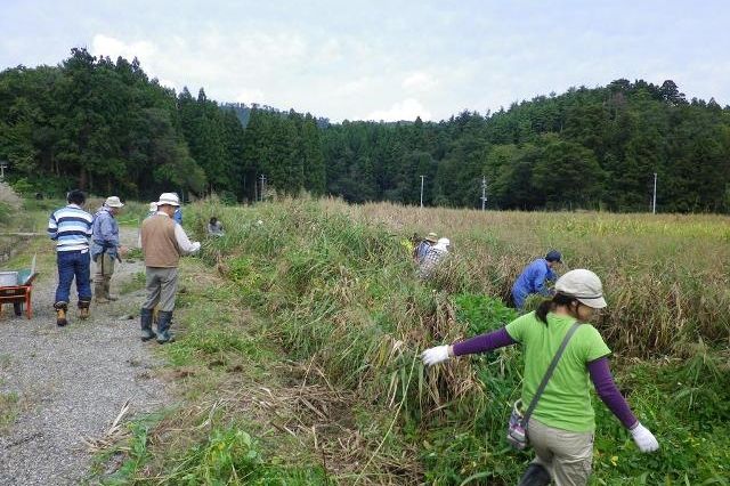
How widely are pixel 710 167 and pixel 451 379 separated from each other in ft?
177

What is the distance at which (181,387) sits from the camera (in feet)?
14.3

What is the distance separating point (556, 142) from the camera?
172ft

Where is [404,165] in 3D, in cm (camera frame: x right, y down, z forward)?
(596, -1166, 7725)

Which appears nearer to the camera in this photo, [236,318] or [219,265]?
[236,318]

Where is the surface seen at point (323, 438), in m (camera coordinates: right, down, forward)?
(-0.31, 1.47, 3.83)

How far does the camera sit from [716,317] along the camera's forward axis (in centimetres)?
610

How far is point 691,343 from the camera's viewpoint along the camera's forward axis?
18.2 feet

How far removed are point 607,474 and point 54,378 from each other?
4573mm

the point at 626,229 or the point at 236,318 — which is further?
the point at 626,229

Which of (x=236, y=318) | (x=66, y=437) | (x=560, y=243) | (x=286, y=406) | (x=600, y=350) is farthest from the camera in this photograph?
(x=560, y=243)

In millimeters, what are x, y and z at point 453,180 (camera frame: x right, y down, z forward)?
(12180, -8565, 70312)

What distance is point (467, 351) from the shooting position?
9.58 feet

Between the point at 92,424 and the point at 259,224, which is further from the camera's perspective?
the point at 259,224

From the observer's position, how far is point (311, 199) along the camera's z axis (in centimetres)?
1193

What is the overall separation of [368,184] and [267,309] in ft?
239

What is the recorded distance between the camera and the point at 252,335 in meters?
5.98

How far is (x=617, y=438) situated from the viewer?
413cm

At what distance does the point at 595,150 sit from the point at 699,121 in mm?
13877

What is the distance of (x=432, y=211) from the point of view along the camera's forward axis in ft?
60.7

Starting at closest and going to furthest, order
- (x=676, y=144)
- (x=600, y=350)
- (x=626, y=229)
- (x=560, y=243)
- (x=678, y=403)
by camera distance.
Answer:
(x=600, y=350)
(x=678, y=403)
(x=560, y=243)
(x=626, y=229)
(x=676, y=144)

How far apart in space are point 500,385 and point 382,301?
1695 millimetres

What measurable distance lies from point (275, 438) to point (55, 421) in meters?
1.62
